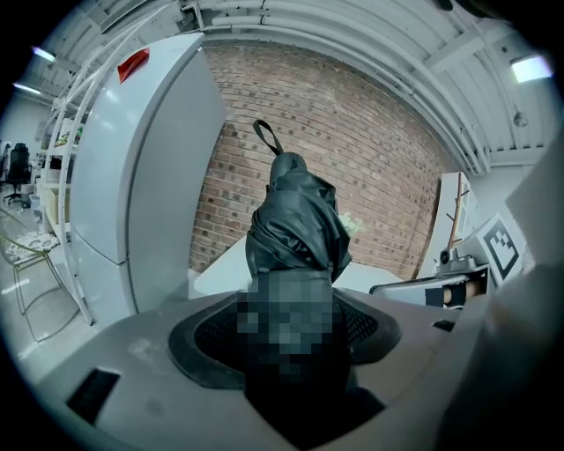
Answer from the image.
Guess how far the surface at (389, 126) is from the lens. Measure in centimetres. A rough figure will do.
83 cm
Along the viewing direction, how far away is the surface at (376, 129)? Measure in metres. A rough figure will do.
0.83 m
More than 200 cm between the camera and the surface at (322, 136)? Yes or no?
no
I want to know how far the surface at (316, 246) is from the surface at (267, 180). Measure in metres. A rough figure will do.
0.81 m
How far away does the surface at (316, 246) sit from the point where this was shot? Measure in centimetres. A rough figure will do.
8 cm
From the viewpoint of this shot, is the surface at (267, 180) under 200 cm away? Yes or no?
yes
